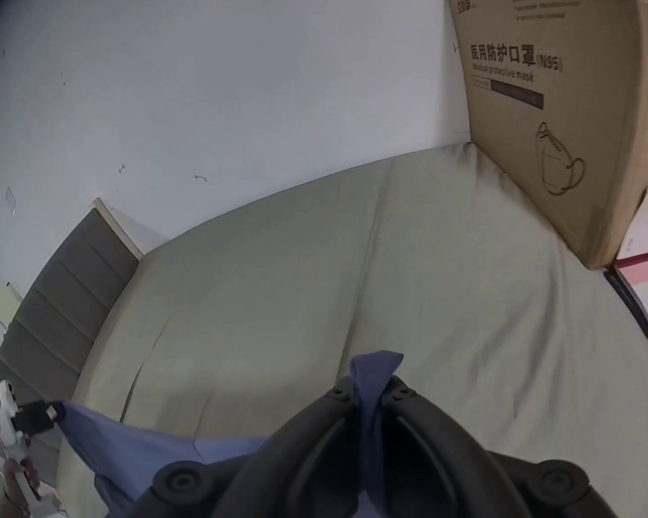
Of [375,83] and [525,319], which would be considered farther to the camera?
[375,83]

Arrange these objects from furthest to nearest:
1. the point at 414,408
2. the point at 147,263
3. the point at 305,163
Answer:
the point at 147,263 → the point at 305,163 → the point at 414,408

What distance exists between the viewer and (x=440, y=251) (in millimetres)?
393

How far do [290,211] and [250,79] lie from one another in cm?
42.7

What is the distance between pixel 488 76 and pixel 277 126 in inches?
23.71

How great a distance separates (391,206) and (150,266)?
3.154 feet

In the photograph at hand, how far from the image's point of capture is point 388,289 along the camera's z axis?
1.240 feet

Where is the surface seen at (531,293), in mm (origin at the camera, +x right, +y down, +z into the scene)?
(281, 45, 270)

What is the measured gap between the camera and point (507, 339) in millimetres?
245

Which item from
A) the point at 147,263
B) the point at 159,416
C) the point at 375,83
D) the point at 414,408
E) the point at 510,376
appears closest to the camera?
the point at 414,408

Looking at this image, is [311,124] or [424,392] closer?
[424,392]

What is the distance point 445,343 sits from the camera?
28.0 centimetres

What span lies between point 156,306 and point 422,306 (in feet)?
2.33

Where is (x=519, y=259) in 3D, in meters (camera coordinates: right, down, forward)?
(0.297, -0.002, 0.315)

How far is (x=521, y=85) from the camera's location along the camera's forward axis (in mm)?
304

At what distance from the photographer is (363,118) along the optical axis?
27.26 inches

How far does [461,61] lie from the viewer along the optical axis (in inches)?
20.41

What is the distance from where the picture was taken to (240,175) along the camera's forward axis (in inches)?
33.41

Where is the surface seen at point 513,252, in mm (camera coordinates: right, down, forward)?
(296, -14, 328)

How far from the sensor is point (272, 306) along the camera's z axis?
453 millimetres

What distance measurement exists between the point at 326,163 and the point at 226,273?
0.47 metres

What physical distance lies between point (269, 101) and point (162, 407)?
809mm

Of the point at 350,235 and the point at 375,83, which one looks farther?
the point at 375,83
